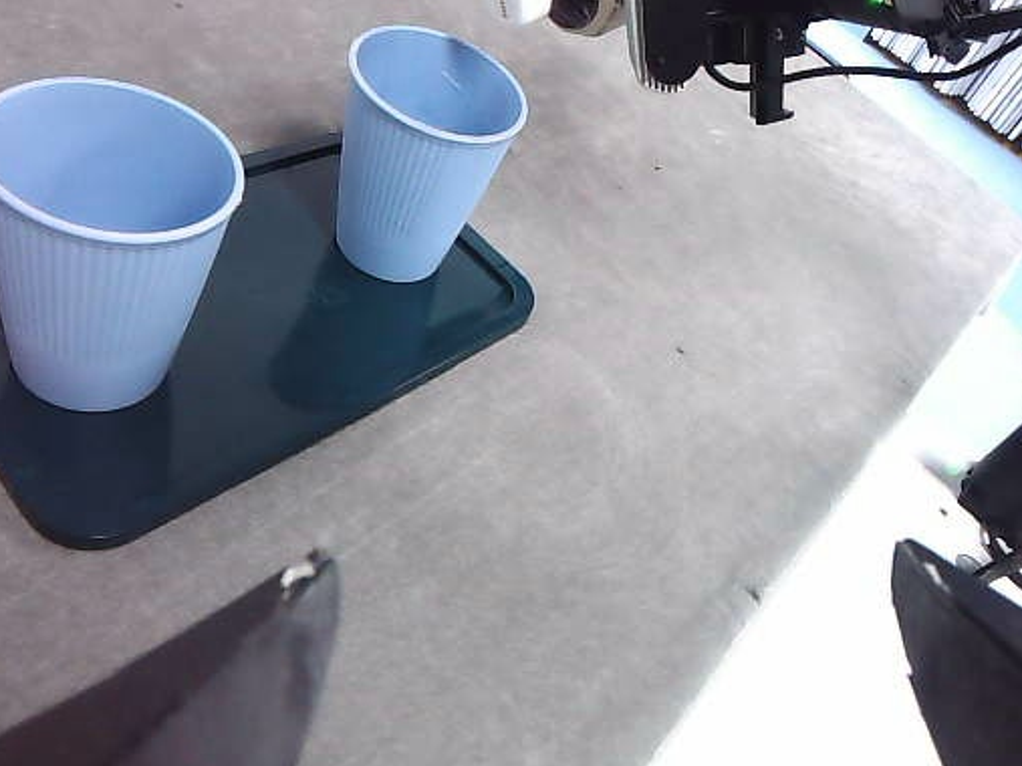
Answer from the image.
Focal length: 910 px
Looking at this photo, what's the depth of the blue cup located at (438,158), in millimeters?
410 mm.
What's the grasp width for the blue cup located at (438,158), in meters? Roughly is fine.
0.07 m wide.
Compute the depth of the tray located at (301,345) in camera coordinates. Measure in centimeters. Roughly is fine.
Roughly 43 cm from the viewpoint.
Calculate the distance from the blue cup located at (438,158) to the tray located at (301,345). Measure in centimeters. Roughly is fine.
Estimated: 11 cm.
